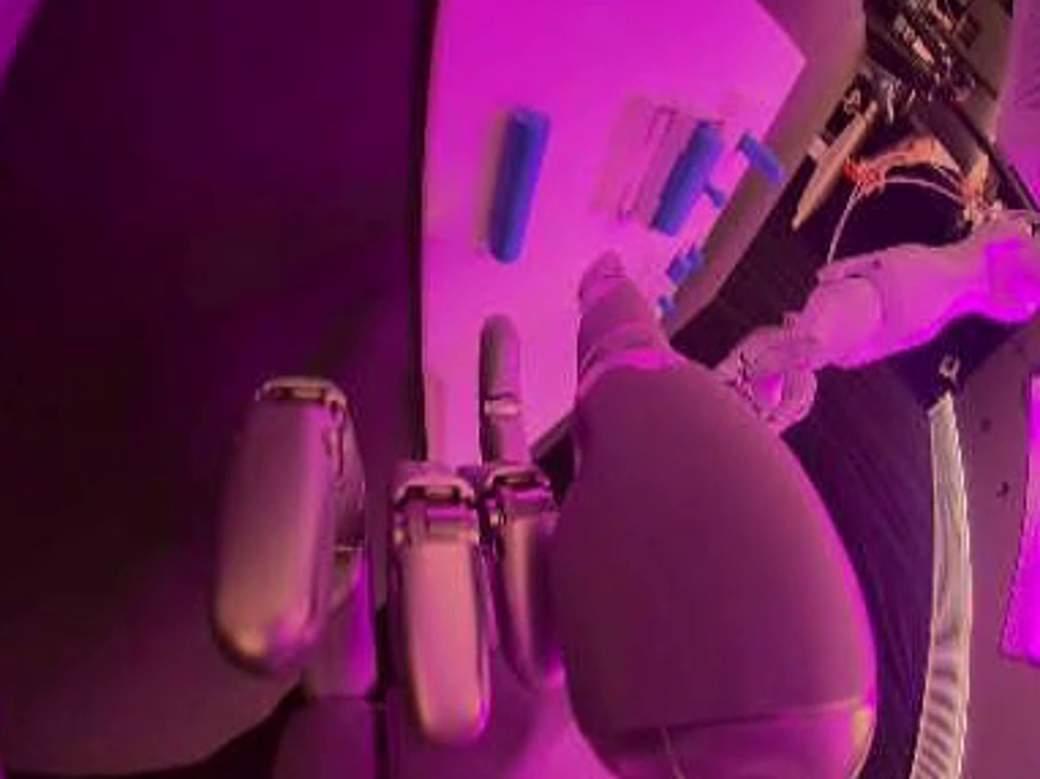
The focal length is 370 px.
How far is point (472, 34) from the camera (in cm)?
8.1
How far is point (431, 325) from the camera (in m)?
0.16
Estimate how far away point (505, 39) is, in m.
0.09
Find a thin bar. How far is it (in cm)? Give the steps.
Location: (518, 183)
Endpoints: (498, 258), (532, 112)
Span in pixels = sqrt((532 - 498)**2 + (258 - 112)**2) = 150 px
Real span ~ 4.9 cm
Depth = focal length * real span / span in pixels = 370 * 4.9 / 150 = 12.1 cm
